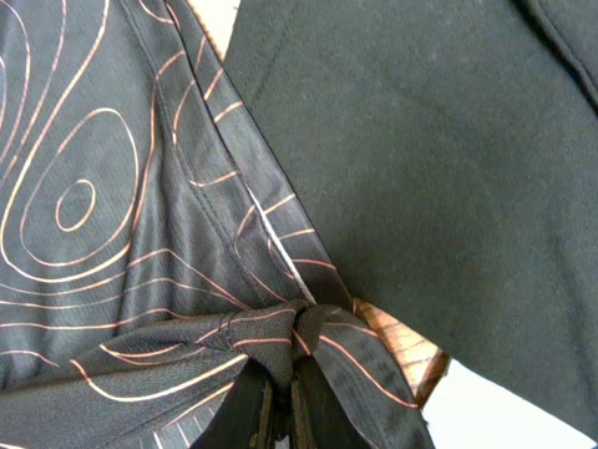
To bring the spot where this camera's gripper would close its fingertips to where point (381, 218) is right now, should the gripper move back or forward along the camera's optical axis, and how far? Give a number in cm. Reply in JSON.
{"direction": "forward", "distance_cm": 6.4}

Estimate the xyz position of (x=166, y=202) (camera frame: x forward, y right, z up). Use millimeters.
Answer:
(170, -57, 9)

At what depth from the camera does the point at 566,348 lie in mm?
147

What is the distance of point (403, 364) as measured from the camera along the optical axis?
167 mm

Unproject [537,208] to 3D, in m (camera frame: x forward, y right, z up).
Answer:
(0.145, 0.083, 0.005)

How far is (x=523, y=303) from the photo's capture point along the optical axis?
0.150 meters

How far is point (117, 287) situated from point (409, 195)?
131 mm

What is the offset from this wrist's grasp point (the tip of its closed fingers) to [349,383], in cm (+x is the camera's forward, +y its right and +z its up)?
(7.1, 2.5, -3.0)

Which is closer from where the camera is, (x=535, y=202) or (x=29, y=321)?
(x=535, y=202)

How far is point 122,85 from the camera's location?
172 mm

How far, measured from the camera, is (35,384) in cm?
18.7

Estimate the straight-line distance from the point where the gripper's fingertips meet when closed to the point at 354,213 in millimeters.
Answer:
81

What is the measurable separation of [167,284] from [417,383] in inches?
4.43

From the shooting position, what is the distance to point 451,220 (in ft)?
0.502

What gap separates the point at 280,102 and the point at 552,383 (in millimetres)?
147

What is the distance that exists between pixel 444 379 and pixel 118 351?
0.140 metres

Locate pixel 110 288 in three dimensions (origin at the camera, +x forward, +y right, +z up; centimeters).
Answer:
(17.7, -8.5, -2.9)

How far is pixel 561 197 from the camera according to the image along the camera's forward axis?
142 millimetres

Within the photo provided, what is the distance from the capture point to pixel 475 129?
14.6 cm

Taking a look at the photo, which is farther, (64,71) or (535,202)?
(64,71)

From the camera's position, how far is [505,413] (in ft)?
0.517

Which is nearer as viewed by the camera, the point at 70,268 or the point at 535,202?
the point at 535,202

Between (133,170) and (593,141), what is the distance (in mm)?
175

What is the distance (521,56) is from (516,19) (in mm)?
13

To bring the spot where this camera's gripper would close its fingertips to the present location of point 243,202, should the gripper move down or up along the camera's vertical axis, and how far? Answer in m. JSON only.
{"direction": "up", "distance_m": 0.043}
